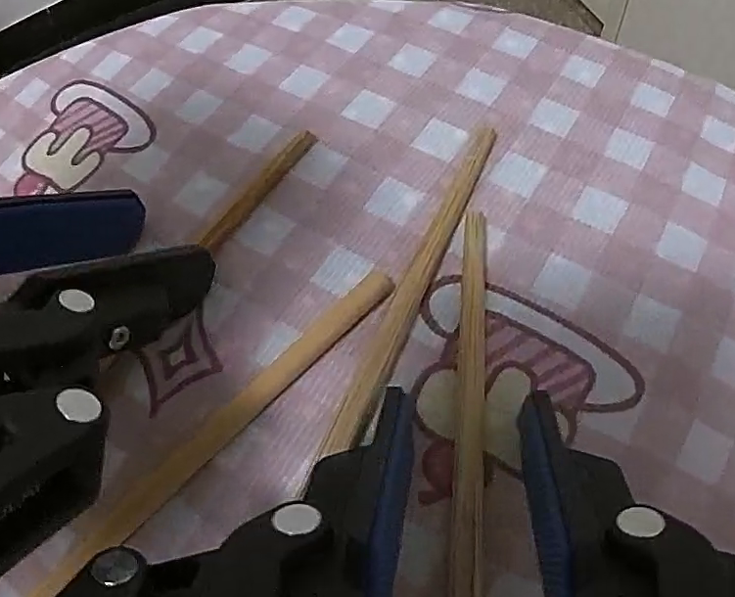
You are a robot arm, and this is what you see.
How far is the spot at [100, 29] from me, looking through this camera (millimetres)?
The camera sees the spot at [100, 29] at a depth of 1298 mm.
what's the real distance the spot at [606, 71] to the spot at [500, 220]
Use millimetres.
The distance of the spot at [606, 71] from the spot at [500, 220] is about 69 mm.
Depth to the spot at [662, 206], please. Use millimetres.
Along the camera's viewing axis, the spot at [662, 206] is 147 mm out.
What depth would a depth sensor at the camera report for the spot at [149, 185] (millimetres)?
From the look of it, the spot at [149, 185] is 166 mm from the camera.
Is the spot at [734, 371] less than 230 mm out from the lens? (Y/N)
Y
